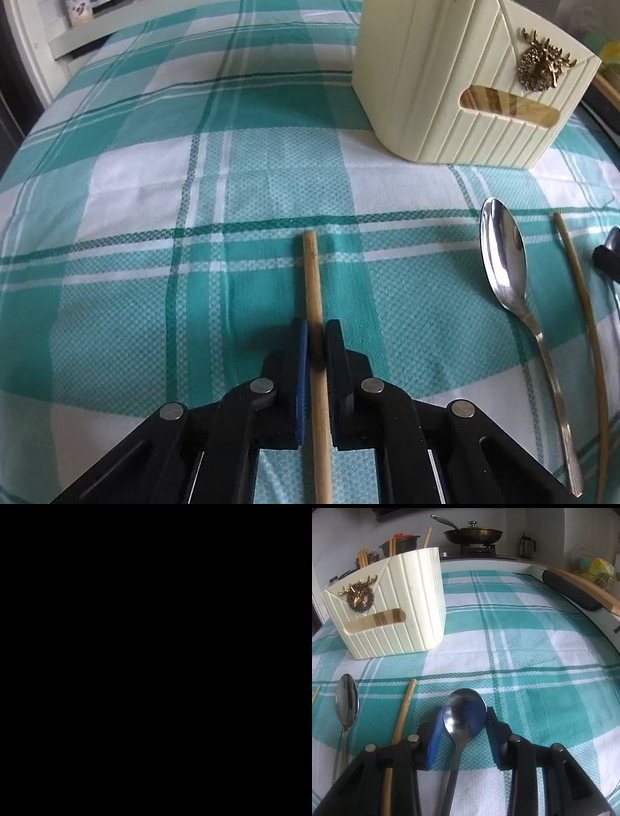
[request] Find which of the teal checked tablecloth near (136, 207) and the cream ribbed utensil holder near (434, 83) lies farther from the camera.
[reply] the teal checked tablecloth
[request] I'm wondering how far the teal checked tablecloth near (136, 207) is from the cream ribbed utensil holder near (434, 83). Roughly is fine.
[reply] 19 cm
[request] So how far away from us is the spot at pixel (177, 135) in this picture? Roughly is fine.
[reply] 19 cm
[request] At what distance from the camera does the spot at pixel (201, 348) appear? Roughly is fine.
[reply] 12 cm
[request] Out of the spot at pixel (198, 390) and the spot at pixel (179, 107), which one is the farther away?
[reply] the spot at pixel (179, 107)
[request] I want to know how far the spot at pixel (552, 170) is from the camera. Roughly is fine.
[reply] 20 cm
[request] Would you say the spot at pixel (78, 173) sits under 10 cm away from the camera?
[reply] no
